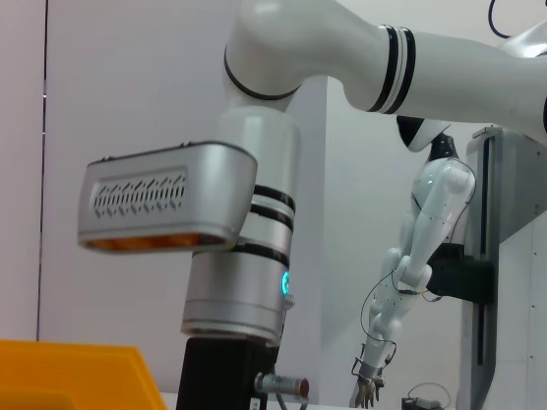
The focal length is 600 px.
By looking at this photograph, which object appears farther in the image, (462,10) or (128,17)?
(462,10)

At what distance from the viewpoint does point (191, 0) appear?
2.735ft

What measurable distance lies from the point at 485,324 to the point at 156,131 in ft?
4.934

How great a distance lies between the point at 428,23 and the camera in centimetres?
222.5

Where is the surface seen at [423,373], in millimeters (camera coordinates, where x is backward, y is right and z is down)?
(-2218, 547, 616)

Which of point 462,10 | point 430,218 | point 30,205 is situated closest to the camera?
point 30,205

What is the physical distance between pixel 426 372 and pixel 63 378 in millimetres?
1884

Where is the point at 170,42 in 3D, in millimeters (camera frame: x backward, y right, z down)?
(-835, -143, -226)

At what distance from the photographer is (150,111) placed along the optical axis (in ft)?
2.741

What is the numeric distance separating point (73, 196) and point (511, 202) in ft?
4.934

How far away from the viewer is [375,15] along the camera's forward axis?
2229mm

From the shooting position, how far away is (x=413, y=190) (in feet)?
6.707

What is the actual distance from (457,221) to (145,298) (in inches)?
56.81

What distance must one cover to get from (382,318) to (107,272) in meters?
1.254

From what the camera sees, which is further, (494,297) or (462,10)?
(462,10)

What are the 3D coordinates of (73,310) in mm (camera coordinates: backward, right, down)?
(-843, -283, 149)

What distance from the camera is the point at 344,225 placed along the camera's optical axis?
89.06 inches

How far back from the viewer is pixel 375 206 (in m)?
2.257

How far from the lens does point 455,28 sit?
7.303ft

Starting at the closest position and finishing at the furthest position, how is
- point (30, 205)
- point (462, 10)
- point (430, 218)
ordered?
point (30, 205) < point (430, 218) < point (462, 10)

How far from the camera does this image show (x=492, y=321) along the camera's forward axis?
76.91 inches

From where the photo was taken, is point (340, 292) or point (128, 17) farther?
point (340, 292)

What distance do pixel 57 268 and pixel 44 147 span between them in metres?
0.172
